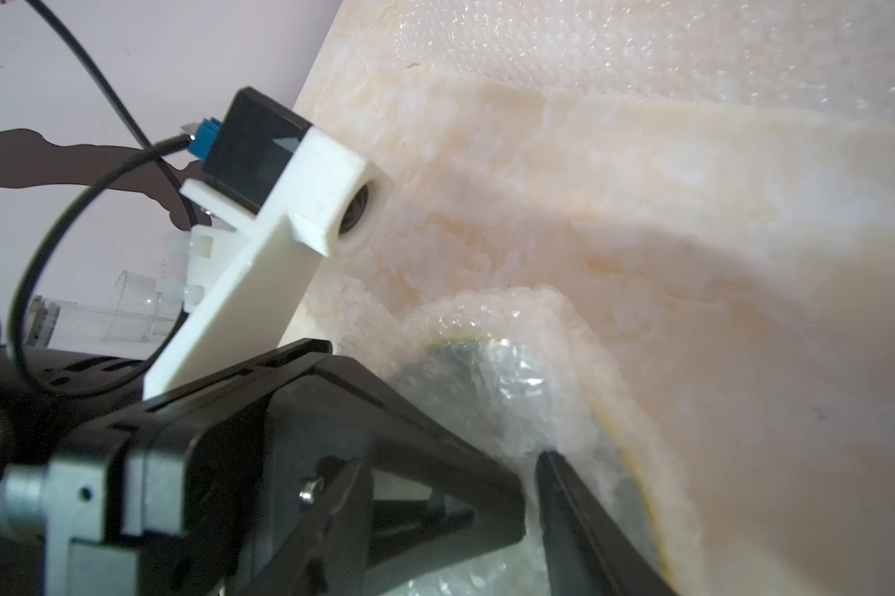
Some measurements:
The lateral shift required before the jaws line up with the bubble wrap at (845, 52) is 13.9 cm to the right.
Measured in the wrist cam image, the bubble wrap at (845, 52)'s vertical distance from the end effector's aim line is 10.3 cm up.
Measured along the approach axis, the fingertips are short of the bubble wrap at (845, 52) by 8.4 cm.
